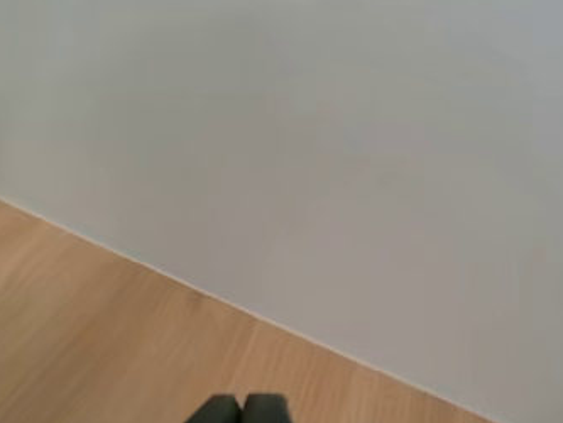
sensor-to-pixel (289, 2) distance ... 0.396 m.
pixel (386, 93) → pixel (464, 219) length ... 0.097 m.
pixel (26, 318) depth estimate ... 0.430 m.
